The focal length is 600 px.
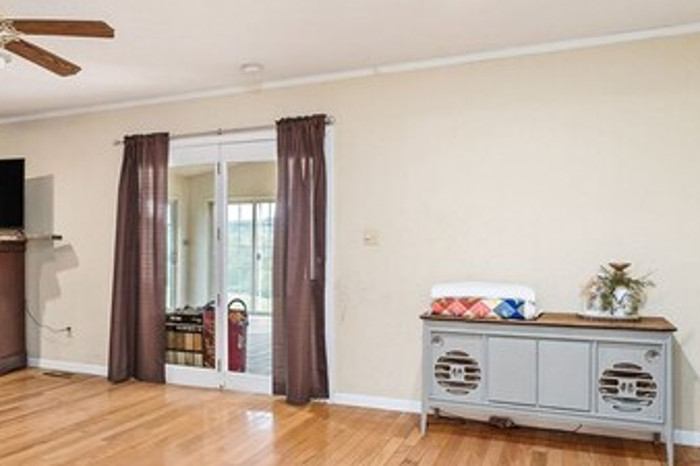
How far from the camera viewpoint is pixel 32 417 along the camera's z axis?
3819 mm

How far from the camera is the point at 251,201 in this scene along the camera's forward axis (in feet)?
16.1

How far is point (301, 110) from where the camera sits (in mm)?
4822

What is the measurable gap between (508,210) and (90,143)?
3.74m

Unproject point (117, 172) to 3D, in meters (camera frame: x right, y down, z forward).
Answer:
(-2.18, -0.57, 5.31)

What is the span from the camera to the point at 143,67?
14.0 feet

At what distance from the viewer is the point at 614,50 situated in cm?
424

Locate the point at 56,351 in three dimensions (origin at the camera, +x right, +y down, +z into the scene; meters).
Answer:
(-2.89, 1.16, 5.41)

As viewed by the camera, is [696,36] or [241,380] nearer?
[696,36]

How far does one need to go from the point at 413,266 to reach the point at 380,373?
85 centimetres

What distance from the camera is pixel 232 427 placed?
387 centimetres

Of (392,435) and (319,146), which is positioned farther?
(319,146)

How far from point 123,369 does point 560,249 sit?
3.60 meters

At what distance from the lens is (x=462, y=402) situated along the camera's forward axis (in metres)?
3.92

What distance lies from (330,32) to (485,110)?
1.28 metres

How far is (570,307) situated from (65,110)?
4649mm

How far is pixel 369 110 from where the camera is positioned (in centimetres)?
467

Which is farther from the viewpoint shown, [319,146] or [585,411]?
[319,146]

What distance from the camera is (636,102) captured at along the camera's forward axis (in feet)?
13.7

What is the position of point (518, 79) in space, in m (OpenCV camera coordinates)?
(1.08, -1.02, 4.38)

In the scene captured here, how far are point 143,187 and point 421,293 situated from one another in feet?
8.25
